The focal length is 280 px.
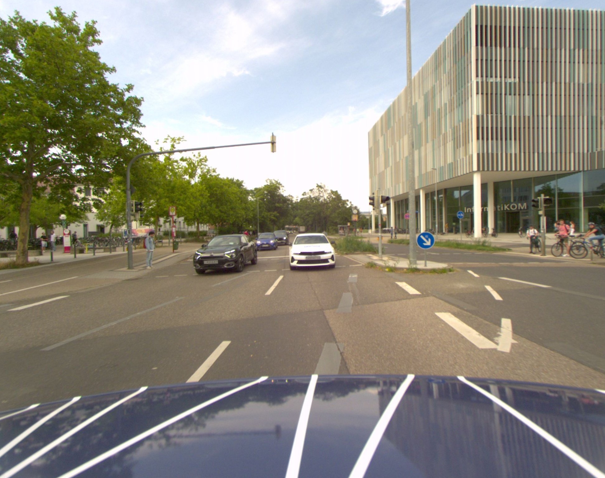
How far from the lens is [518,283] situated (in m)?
7.92

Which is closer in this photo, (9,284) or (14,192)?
(9,284)

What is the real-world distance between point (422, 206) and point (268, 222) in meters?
31.8

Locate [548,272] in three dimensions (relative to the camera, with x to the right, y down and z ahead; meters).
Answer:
(8.59, 1.18, 9.55)

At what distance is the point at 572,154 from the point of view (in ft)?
110

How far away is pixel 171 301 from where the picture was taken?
7.56 metres

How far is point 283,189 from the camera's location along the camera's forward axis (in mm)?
79203

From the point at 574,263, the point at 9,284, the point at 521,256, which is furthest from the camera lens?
the point at 521,256

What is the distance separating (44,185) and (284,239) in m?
19.0

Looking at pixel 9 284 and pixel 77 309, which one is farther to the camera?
pixel 9 284

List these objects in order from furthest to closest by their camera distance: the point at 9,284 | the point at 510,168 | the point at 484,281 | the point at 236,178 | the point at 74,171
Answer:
the point at 236,178, the point at 510,168, the point at 74,171, the point at 9,284, the point at 484,281

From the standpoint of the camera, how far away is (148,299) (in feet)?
25.7

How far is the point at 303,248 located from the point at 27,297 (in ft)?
28.7

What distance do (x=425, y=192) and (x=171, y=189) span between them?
153 ft

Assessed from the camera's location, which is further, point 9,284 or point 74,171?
point 74,171

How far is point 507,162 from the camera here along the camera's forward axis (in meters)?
33.3

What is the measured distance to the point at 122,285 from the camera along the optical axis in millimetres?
10642

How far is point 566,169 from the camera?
3399 cm

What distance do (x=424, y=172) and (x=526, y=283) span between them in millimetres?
42126

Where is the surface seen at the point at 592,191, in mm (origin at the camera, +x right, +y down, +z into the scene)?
(35977, -5895, 33417)

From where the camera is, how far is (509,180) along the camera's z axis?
41.4 metres

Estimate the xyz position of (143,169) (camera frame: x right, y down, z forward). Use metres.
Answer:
(-8.21, -3.62, 15.16)

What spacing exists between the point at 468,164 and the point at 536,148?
8.16m
